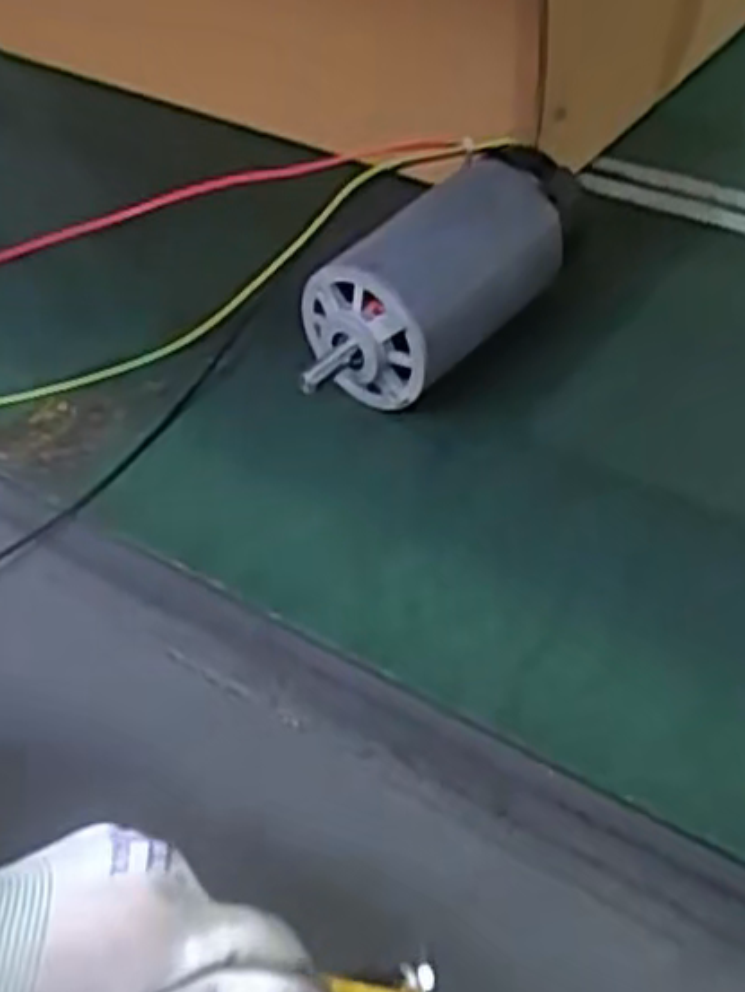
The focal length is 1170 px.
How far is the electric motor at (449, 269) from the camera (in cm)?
62.8
